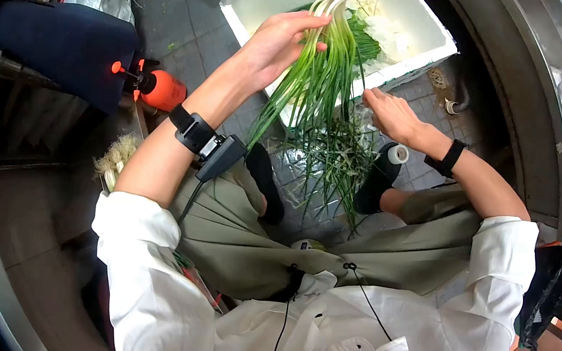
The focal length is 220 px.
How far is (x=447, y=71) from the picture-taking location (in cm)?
74.4

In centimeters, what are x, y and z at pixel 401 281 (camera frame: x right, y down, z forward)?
(24.7, 22.6, 38.0)

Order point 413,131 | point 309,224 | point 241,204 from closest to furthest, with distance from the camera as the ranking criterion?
point 413,131
point 241,204
point 309,224

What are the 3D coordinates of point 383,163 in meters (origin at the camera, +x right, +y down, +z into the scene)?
(0.363, -0.040, 0.736)

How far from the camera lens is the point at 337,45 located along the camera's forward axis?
0.290m

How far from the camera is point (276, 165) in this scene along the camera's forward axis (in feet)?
2.638

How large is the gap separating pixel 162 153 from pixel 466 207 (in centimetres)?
45.2

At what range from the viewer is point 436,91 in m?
0.762

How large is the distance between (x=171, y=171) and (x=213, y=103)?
0.090m

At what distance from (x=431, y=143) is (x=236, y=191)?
0.355m

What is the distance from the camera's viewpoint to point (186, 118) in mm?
226

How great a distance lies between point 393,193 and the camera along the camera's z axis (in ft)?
1.890

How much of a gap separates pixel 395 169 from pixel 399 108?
1.420 ft

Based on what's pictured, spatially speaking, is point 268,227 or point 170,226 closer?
point 170,226

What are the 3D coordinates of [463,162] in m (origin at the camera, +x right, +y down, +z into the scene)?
(0.279, -0.018, 0.258)

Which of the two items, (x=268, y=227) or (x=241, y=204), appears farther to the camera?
(x=268, y=227)

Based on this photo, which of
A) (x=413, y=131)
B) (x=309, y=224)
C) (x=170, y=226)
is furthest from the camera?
(x=309, y=224)

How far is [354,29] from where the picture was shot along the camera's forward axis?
64.3cm

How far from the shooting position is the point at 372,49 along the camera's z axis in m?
0.642

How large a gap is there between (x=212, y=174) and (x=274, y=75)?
14.4 centimetres

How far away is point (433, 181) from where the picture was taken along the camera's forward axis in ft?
2.334

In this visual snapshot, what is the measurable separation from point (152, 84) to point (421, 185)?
1087mm

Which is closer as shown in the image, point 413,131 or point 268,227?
point 413,131
